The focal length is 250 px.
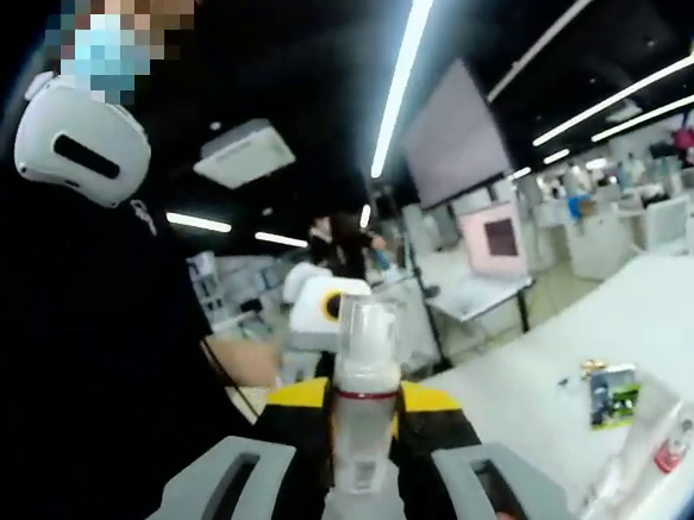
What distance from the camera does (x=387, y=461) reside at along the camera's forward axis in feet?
0.305

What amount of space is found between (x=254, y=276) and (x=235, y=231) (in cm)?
105.6

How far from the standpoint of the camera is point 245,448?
5.2 centimetres

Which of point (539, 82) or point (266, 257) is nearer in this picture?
point (539, 82)

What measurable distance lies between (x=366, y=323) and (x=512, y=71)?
139.48 inches

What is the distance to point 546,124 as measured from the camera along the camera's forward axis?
3274 millimetres

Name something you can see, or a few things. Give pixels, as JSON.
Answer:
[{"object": "packet", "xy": [614, 395]}]

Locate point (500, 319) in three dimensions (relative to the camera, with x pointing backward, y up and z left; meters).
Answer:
(-1.797, -0.498, -1.280)

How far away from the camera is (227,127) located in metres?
2.184

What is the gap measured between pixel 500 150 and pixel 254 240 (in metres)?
5.166

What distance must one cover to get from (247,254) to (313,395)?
17.553 ft

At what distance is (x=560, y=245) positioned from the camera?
8.420 feet

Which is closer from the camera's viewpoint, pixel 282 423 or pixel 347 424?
pixel 282 423

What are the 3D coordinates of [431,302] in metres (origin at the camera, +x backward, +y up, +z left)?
(-0.811, -0.145, -0.284)

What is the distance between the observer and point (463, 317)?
0.592 metres

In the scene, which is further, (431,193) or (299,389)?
(431,193)

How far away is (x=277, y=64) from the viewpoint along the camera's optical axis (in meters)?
1.625

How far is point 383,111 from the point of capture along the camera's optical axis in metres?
2.708
